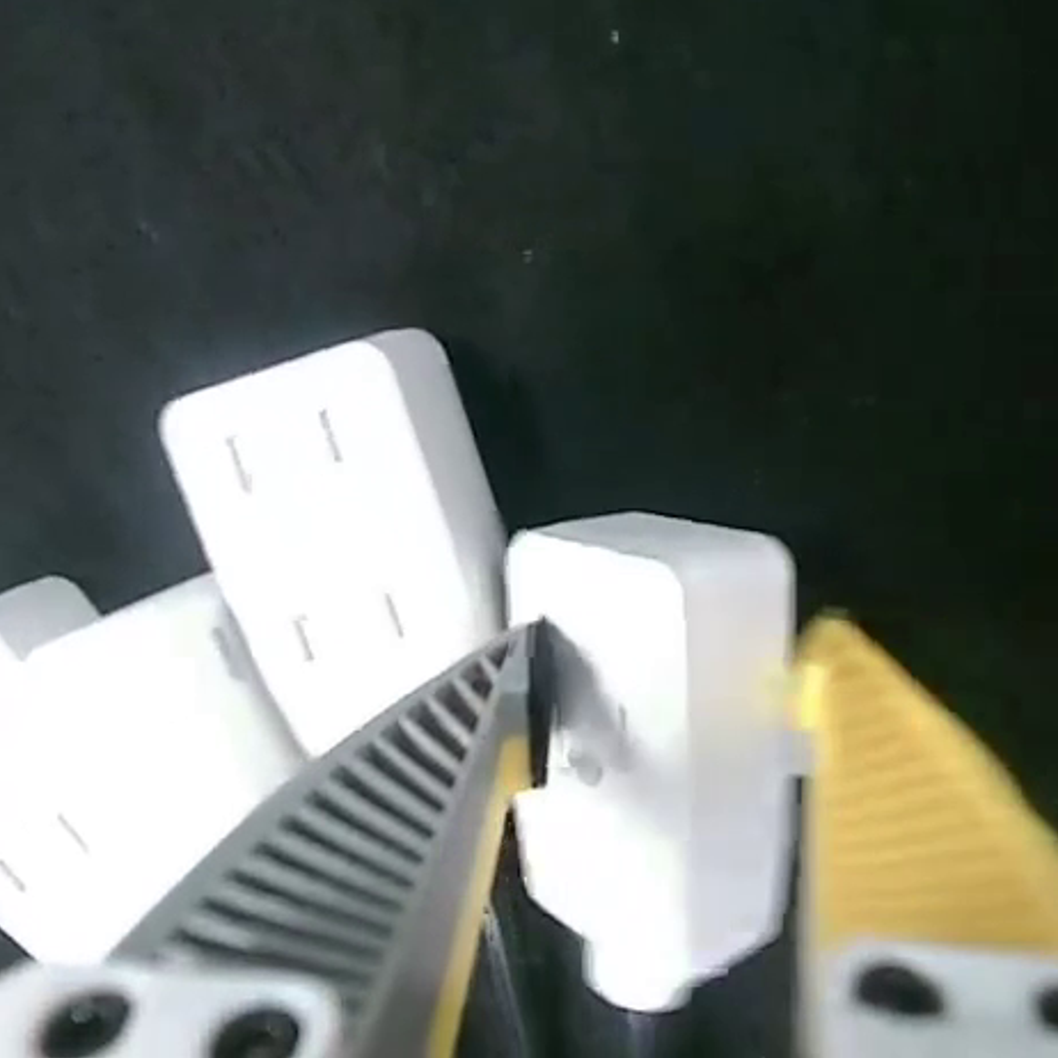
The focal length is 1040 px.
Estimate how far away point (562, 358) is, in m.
0.125
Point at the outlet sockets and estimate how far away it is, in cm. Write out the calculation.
Pixel: (321, 511)
Edges: (223, 584), (488, 489)
Apparent size = sqrt((488 - 223)^2 + (584 - 489)^2) = 282 px
Actual size: about 3.4 cm
Distance from the camera = focal length * actual size / apparent size = 1040 * 3.4 / 282 = 12.5 cm
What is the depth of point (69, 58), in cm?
12.5
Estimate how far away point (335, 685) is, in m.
0.129
